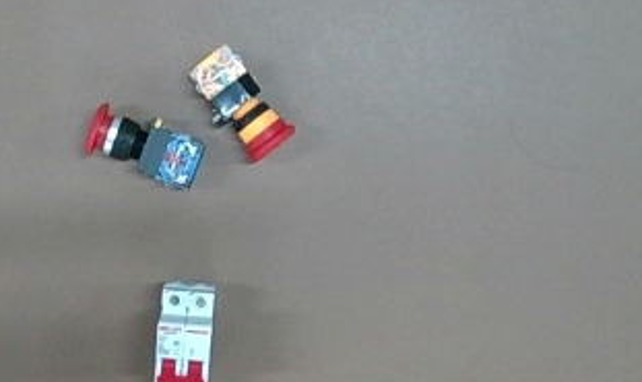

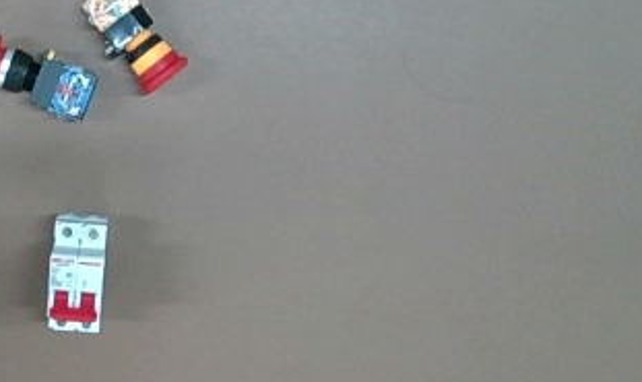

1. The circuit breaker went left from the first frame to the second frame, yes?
yes
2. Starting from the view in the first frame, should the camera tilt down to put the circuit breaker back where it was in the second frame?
yes
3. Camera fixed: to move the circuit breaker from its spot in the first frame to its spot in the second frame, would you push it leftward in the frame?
yes
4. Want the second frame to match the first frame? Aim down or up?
up
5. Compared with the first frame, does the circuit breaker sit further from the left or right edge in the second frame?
right
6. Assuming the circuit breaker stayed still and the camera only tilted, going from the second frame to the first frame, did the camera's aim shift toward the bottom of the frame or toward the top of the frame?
toward the top of the frame
